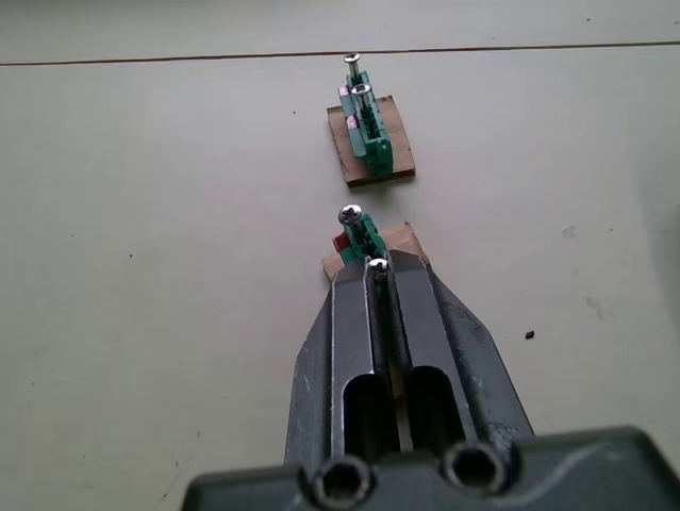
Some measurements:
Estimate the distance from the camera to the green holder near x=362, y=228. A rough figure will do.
11 cm
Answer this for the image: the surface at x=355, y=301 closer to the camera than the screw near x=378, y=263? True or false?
true
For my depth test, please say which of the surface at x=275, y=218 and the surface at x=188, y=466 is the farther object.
the surface at x=275, y=218
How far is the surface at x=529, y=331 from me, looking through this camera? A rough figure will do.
11 cm
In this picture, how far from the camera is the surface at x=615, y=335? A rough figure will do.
11 cm
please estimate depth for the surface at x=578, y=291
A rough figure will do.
12 cm
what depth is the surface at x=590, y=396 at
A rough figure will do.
10 cm
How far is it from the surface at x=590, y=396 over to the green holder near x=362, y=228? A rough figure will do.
7 cm
